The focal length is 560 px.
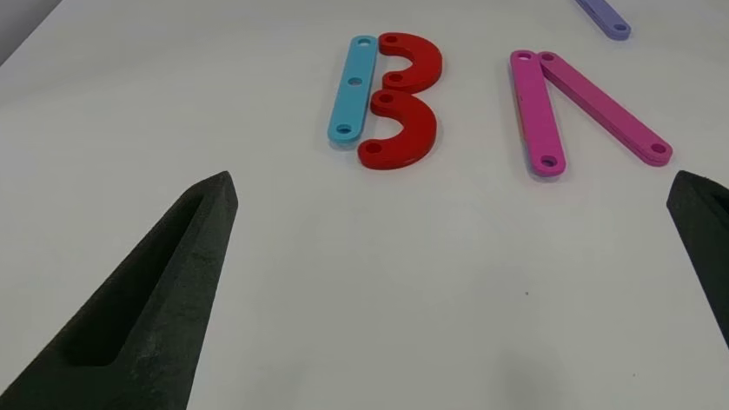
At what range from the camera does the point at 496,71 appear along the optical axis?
38.3 centimetres

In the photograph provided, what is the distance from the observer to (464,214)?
0.30 meters

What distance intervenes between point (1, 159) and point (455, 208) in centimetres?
27.2

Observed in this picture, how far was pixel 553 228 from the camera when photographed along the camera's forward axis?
0.28 meters

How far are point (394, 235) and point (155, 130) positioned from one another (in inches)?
6.86

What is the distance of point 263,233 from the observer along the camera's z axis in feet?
0.97

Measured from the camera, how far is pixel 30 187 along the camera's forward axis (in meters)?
0.33

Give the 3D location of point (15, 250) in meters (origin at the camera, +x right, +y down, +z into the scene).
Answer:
(-0.177, 0.023, 0.300)

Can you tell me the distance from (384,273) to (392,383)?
57mm

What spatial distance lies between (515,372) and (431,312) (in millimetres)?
46

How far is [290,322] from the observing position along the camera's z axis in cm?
25.8

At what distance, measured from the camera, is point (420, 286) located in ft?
0.88

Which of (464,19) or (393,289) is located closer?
(393,289)

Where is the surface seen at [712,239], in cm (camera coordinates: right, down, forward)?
(6.4, 0.6, 9.7)

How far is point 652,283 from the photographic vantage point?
0.844 ft

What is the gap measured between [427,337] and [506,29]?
271mm

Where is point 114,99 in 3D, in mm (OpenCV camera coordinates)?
(-165, -70, 388)

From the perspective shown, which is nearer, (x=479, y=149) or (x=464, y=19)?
(x=479, y=149)

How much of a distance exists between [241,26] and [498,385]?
34.1 cm

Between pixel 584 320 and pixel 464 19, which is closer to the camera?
pixel 584 320

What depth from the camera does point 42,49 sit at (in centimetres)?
43.9

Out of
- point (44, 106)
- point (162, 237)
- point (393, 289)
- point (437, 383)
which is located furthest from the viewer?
point (44, 106)

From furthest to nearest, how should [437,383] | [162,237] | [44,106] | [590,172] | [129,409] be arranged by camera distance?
[44,106]
[590,172]
[437,383]
[162,237]
[129,409]
